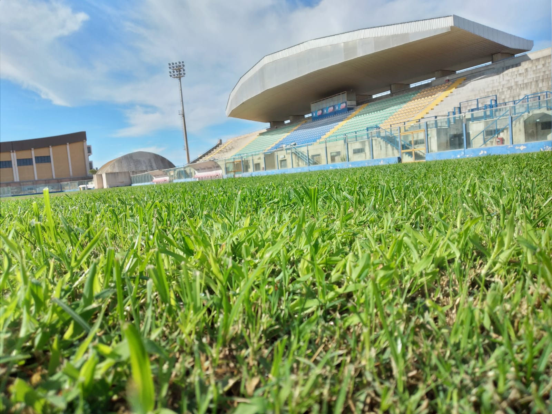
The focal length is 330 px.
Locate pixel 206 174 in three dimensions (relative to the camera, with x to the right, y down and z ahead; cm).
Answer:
(-542, -257, 2567)

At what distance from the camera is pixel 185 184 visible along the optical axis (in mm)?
7039

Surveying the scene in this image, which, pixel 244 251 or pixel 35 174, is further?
pixel 35 174

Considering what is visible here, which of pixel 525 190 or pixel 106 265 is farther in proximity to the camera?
pixel 525 190

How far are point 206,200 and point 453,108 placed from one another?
2266 cm

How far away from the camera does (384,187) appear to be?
86.9 inches

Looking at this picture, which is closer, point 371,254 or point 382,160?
point 371,254

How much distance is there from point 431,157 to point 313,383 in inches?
578

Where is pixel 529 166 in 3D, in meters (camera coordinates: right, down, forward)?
(2.66, -0.42, 3.46)

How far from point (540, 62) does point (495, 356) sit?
1004 inches

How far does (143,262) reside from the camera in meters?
0.87

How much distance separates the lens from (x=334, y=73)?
97.6ft

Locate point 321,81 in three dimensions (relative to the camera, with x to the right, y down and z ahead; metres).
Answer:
(4.40, -12.06, 31.64)

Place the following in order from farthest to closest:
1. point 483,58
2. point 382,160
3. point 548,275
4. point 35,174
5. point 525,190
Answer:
point 35,174 → point 483,58 → point 382,160 → point 525,190 → point 548,275

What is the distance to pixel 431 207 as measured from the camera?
158 cm

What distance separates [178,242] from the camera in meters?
1.15

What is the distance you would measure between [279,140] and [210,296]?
33937mm

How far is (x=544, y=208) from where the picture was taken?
1.24 metres

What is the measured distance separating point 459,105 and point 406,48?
7139mm

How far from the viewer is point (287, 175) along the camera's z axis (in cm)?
793

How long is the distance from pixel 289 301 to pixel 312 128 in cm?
3304

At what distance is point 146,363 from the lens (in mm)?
406

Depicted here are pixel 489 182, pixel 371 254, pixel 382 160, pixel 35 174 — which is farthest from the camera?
pixel 35 174
